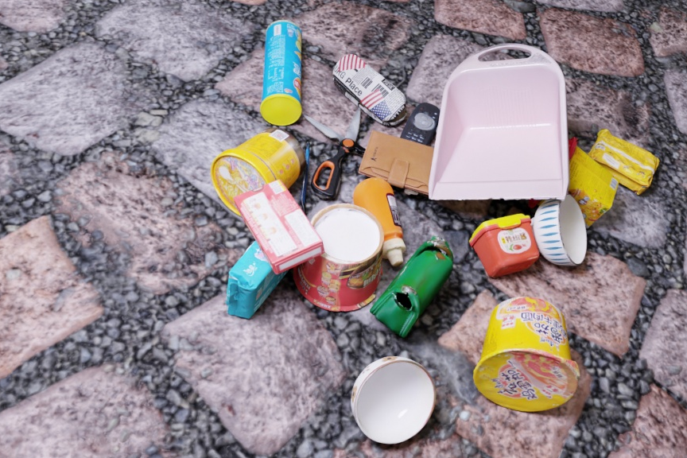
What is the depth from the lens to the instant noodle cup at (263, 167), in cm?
114.6
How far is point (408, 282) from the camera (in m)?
1.020
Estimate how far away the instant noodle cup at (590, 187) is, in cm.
124.5
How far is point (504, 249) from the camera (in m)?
1.116
